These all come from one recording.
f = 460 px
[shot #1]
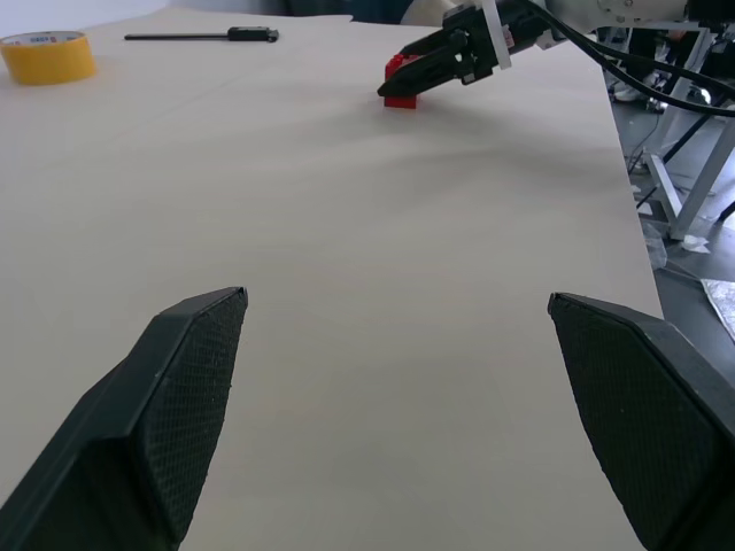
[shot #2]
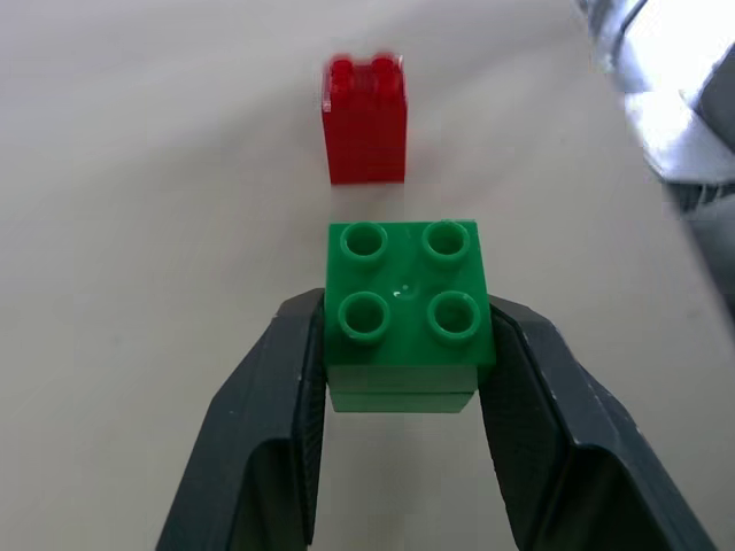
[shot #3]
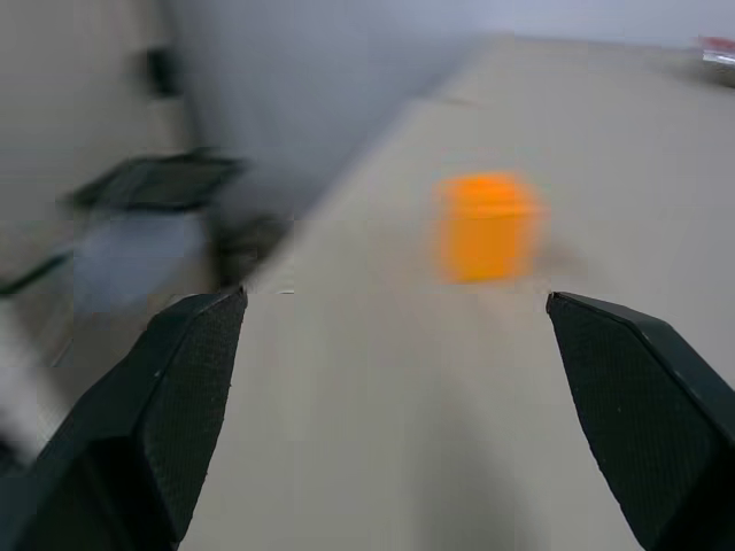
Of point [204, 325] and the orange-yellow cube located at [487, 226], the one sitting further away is the orange-yellow cube located at [487, 226].
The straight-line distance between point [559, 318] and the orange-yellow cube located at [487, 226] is 11.1 centimeters.
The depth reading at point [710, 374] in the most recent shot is 6.5 centimeters.
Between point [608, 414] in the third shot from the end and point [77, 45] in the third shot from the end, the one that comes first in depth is point [608, 414] in the third shot from the end.
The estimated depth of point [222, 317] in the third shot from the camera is 8.6 centimeters.
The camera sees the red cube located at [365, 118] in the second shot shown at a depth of 17.3 centimeters.
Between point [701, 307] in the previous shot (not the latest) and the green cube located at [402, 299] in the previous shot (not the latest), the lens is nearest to the green cube located at [402, 299] in the previous shot (not the latest).
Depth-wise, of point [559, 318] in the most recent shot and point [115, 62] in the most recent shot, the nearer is point [559, 318] in the most recent shot.
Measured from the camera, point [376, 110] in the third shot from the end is 44.3 centimeters away.
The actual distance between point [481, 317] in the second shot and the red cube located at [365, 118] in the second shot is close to 11.3 centimeters.
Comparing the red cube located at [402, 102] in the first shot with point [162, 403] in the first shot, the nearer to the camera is point [162, 403] in the first shot.
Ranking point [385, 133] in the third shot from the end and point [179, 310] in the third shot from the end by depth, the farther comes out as point [385, 133] in the third shot from the end.
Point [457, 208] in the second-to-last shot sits 18.8 centimeters from the camera.
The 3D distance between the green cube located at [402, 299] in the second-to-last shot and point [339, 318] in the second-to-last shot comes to 1.3 centimeters.
